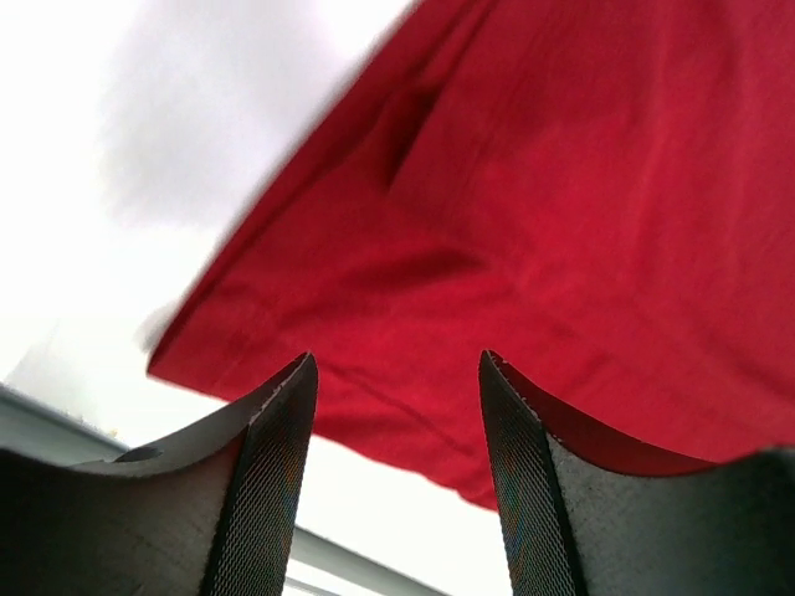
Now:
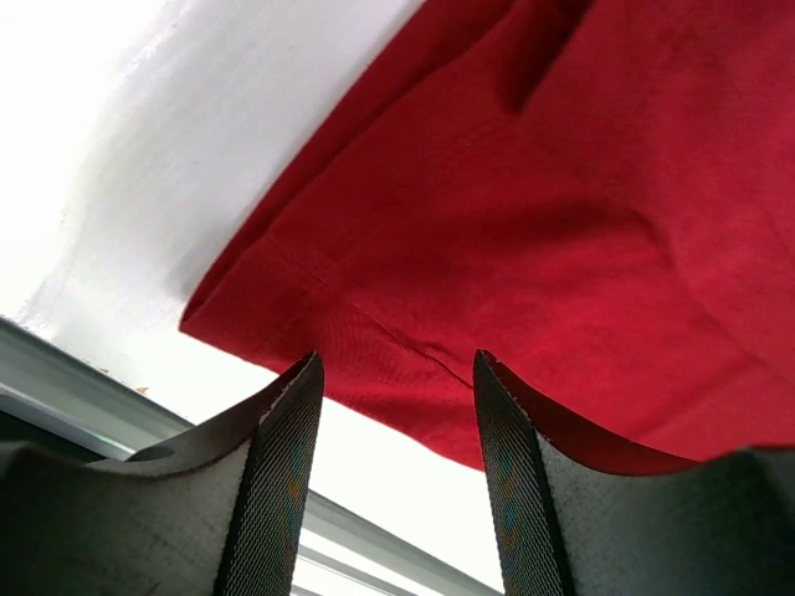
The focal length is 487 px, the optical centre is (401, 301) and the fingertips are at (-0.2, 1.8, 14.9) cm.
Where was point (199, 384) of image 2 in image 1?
[160, 422]
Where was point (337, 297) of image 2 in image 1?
[272, 337]
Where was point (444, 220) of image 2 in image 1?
[347, 272]
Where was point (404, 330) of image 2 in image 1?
[329, 359]
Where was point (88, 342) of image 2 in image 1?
[67, 394]
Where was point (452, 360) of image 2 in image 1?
[370, 380]
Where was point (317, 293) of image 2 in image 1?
[257, 335]
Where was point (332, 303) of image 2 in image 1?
[269, 342]
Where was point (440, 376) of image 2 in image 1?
[362, 394]
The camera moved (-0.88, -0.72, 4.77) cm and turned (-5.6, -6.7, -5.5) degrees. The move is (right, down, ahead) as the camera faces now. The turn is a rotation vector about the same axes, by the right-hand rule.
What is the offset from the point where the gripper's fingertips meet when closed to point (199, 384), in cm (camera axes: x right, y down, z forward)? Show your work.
Same point in image 1: (160, 422)
Lens distortion: small
Corrected for the turn = (160, 422) rotated by (5.6, 6.7, 5.5) degrees = (223, 349)
Shift in y = 349 - 384 = -35 px
Pixels from centre = 349 - 301 = 48 px
Depth = (focal length · move down - pixels from centre · move ahead) / shift = (487 · (-0.72) - 48 · 4.77) / (-35) = (-350.64 - 228.96) / (-35) = -579.6 / (-35) = 16.6 cm
Right of the camera = (x - centre x) · depth / focal length = (199 - 401) · 16.6 / 487 = -6.9 cm
Down from the camera = (y - centre y) · depth / focal length = (384 - 301) · 16.6 / 487 = 2.8 cm
Offset = (right, down, depth) - fingertips = (-6.9, 2.8, 16.6) - (-0.2, 1.8, 14.9) = (-6.7, 1.0, 1.7) cm
Between the fingers? no
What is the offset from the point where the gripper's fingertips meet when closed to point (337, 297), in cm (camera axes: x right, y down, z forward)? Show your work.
Same point in image 1: (272, 337)
Lens distortion: small
Corrected for the turn = (272, 337) rotated by (5.6, 6.7, 5.5) degrees = (331, 280)
Shift in y = 280 - 297 = -17 px
Pixels from centre = 280 - 301 = -21 px
Depth = (focal length · move down - pixels from centre · move ahead) / shift = (487 · (-0.72) - (-21) · 4.77) / (-17) = (-350.64 - (-100.17)) / (-17) = -250.47 / (-17) = 14.7 cm
Right of the camera = (x - centre x) · depth / focal length = (337 - 401) · 14.7 / 487 = -1.9 cm
Down from the camera = (y - centre y) · depth / focal length = (297 - 301) · 14.7 / 487 = -0.1 cm
Offset = (right, down, depth) - fingertips = (-1.9, -0.1, 14.7) - (-0.2, 1.8, 14.9) = (-1.7, -1.9, -0.2) cm
Between the fingers? maybe
